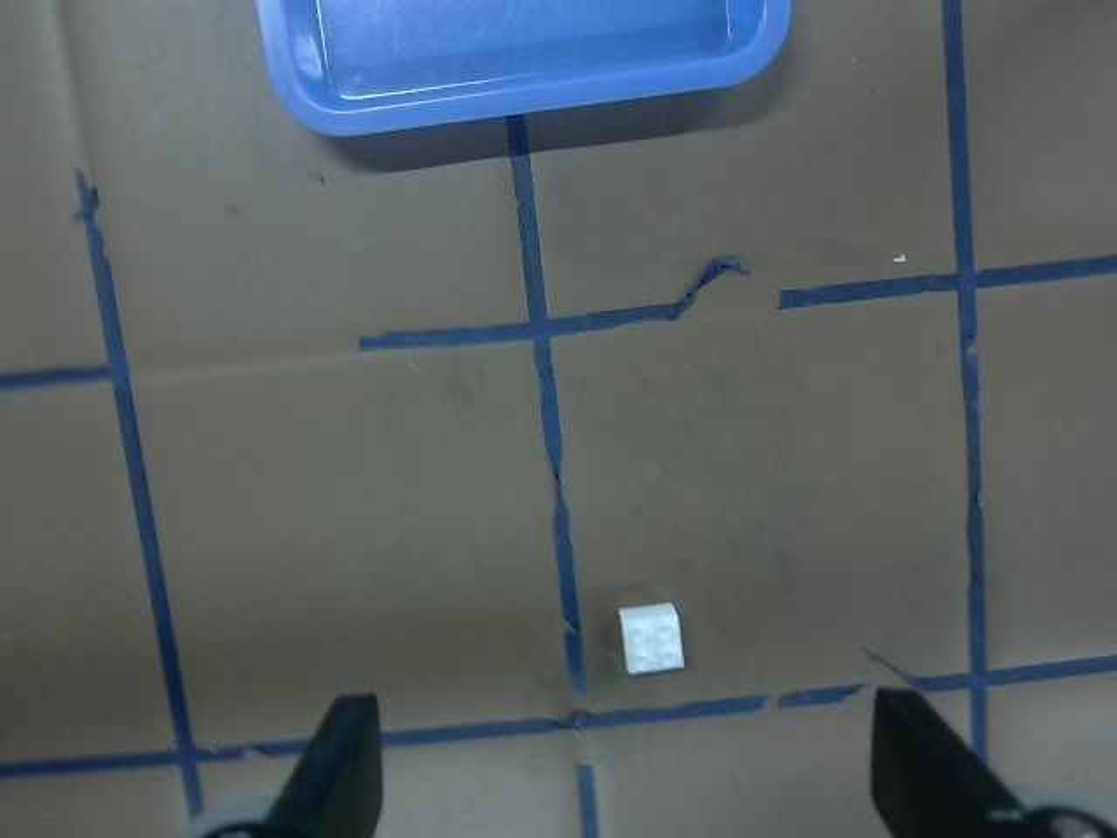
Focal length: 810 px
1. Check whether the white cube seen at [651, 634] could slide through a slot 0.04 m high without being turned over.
Yes.
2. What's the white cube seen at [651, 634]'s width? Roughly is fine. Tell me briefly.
To grasp the white cube seen at [651, 634], the gripper must open about 0.03 m.
